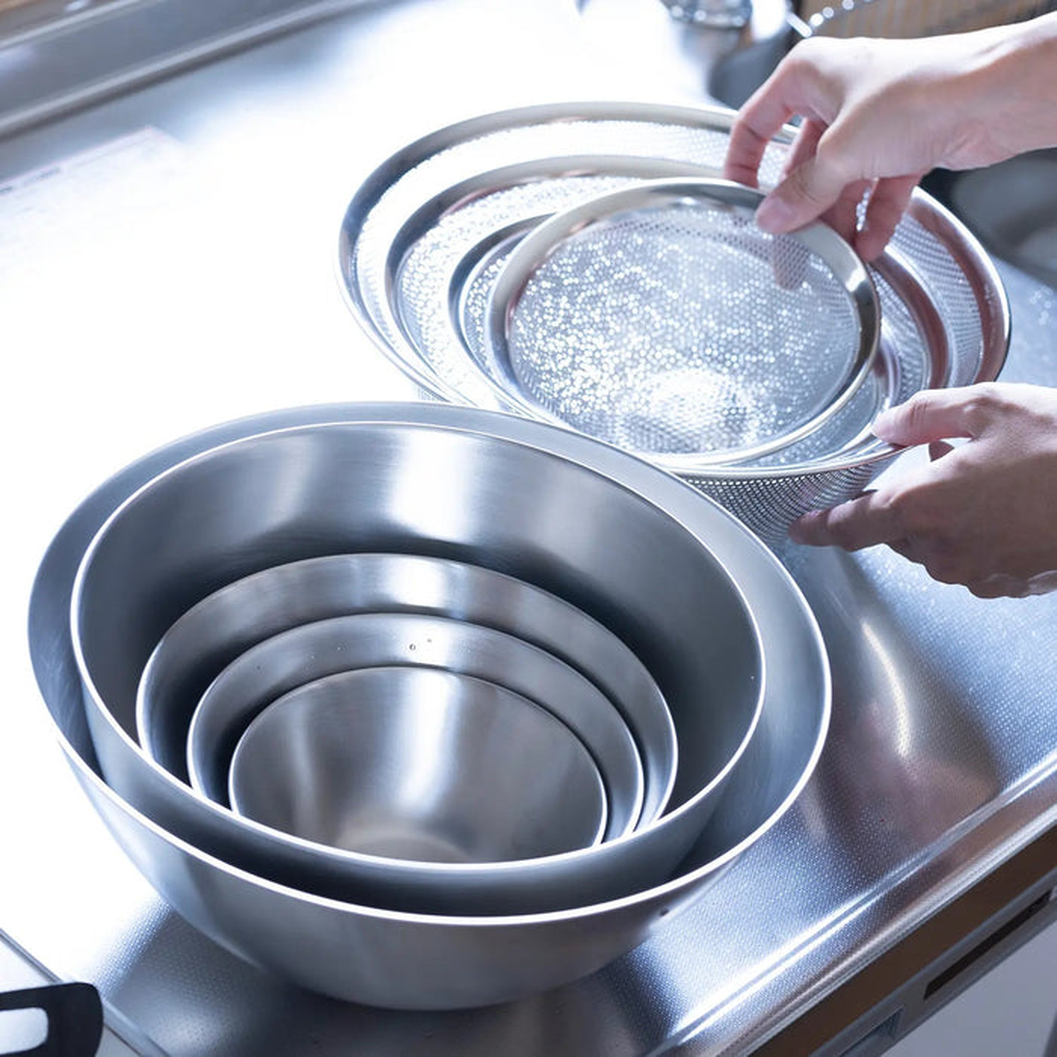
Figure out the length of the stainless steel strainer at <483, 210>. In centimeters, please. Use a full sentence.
At its longest, the stainless steel strainer at <483, 210> measures roughly 28.2 cm.
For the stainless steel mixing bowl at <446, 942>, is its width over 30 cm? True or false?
False
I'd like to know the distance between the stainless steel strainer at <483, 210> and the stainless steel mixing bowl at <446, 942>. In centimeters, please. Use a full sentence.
Going straight from the stainless steel strainer at <483, 210> to the stainless steel mixing bowl at <446, 942> covers 43.4 cm.
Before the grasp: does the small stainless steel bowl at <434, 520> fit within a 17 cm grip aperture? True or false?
False
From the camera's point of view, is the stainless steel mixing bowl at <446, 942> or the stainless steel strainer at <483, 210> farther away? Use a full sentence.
Looking at the stainless steel strainer at <483, 210> and the stainless steel mixing bowl at <446, 942>, the one further back is the stainless steel strainer.
